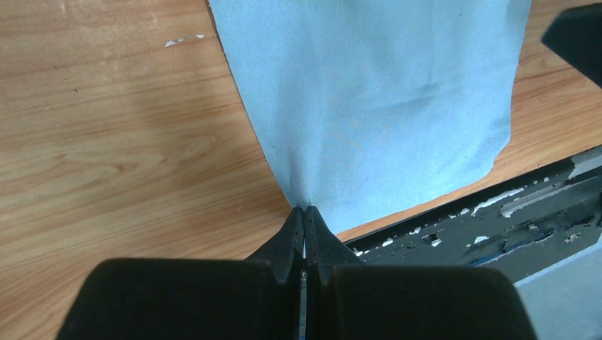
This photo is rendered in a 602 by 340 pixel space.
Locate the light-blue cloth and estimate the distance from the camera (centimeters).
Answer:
[383,99], 13.6 centimeters

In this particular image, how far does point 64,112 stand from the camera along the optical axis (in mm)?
97

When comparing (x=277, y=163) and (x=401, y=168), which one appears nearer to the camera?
(x=277, y=163)

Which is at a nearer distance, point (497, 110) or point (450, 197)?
point (497, 110)

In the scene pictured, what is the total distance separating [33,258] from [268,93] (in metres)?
0.11

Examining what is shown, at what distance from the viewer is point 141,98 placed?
0.338ft

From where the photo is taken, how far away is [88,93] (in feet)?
0.32

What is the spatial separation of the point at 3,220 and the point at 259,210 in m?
0.09

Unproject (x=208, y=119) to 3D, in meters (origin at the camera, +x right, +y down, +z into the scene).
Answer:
(-0.037, -0.020, 0.114)

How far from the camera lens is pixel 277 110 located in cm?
12.2

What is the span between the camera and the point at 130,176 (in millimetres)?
115

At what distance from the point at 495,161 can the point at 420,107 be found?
0.251ft

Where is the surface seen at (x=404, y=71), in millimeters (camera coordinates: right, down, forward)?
(42, -44, 132)

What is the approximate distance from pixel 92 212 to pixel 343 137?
106mm

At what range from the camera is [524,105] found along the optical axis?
0.17 meters

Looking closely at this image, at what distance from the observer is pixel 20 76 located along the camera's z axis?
89 millimetres

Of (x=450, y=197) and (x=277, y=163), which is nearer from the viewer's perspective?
(x=277, y=163)

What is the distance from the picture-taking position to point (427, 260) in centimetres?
21.4
